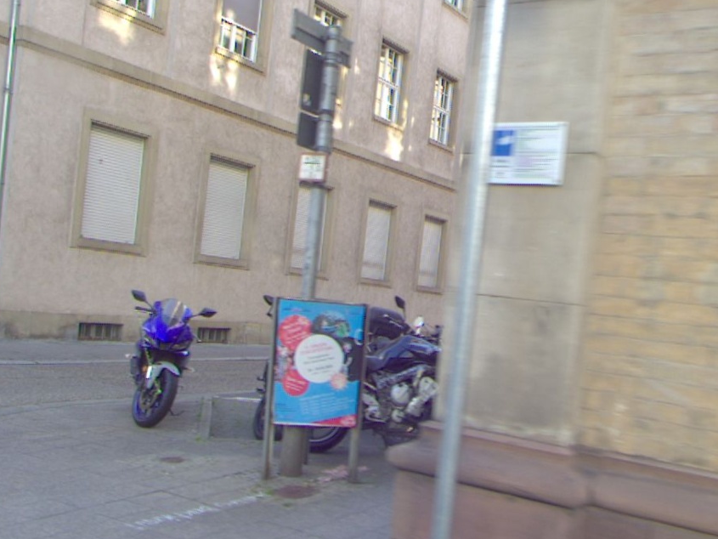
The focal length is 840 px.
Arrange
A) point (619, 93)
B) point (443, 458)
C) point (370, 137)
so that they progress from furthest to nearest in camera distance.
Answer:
point (370, 137) > point (443, 458) > point (619, 93)

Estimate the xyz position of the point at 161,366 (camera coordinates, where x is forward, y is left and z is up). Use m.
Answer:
(7.83, 1.79, -0.86)

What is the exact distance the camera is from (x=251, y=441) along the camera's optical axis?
25.9 feet

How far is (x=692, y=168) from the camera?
2.69 meters

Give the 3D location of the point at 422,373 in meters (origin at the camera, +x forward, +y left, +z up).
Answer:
(6.98, -0.54, -0.84)

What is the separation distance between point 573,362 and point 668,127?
81 cm

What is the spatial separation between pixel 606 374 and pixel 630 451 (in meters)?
0.26

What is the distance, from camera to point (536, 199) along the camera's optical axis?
2927 mm

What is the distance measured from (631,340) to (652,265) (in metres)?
0.25

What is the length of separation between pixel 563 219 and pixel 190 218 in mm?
15411

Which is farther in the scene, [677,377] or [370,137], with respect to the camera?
[370,137]

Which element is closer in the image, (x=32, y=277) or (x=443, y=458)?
(x=443, y=458)

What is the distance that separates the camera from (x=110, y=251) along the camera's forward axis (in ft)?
52.8

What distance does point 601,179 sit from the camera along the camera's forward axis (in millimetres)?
2818

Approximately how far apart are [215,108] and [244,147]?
1173 mm

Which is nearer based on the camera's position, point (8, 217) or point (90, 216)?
point (8, 217)

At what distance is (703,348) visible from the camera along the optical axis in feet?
8.60

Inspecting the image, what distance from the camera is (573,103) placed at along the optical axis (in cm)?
288

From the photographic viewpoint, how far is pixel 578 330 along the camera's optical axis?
2797mm

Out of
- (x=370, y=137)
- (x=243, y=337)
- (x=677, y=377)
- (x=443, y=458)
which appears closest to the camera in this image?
(x=677, y=377)

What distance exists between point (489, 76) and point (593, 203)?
1.83 feet

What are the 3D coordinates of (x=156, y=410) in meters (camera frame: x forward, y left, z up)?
(7.81, 1.84, -1.25)

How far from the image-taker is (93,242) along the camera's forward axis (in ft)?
51.7
